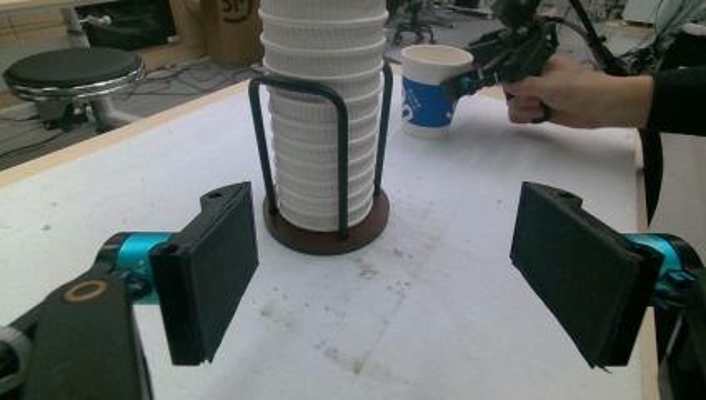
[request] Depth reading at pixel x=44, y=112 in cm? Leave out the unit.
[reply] 174.7
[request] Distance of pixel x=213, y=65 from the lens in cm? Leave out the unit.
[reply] 260.4
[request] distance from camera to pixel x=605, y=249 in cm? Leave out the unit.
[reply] 7.1
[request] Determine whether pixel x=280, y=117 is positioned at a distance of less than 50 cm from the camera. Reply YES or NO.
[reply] YES
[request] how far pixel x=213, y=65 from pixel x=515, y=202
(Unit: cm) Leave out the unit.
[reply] 272.4
